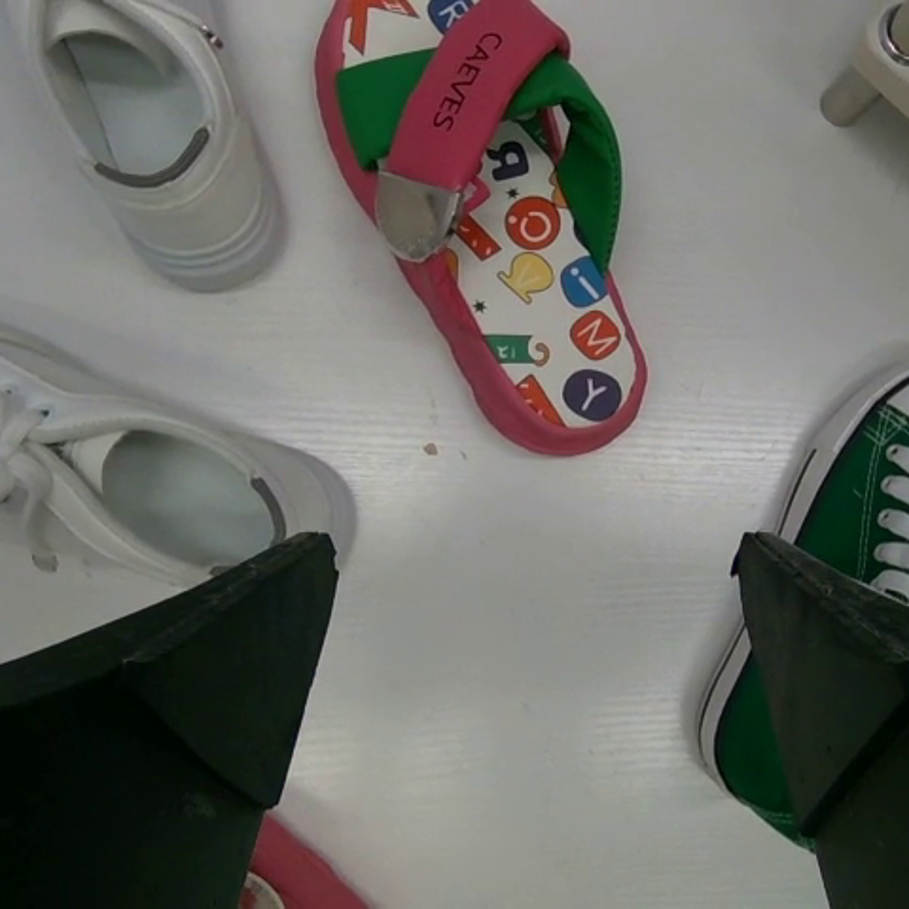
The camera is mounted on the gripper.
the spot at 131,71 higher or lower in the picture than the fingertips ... higher
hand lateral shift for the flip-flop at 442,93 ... left by 4.4 cm
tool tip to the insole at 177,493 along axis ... 12.6 cm
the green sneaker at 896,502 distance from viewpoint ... 35.3 cm
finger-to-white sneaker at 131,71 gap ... 33.0 cm
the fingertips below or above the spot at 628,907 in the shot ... above
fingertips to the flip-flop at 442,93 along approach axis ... 22.9 cm
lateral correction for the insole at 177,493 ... left by 17.5 cm
